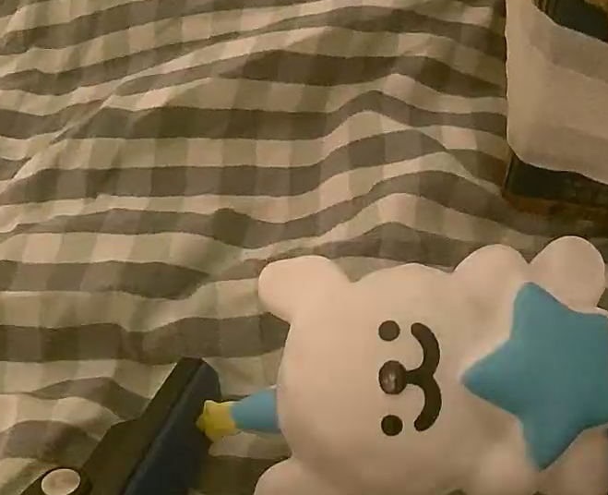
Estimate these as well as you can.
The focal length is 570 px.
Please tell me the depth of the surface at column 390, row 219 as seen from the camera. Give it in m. About 0.131 meters
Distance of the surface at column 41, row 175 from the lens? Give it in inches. About 6.0 inches
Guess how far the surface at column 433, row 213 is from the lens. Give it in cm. About 13.4 centimeters
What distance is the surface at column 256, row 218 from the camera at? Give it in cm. About 14.4 centimeters
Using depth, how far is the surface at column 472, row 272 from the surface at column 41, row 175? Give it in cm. About 12.5 centimeters
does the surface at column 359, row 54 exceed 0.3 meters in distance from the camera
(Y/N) N
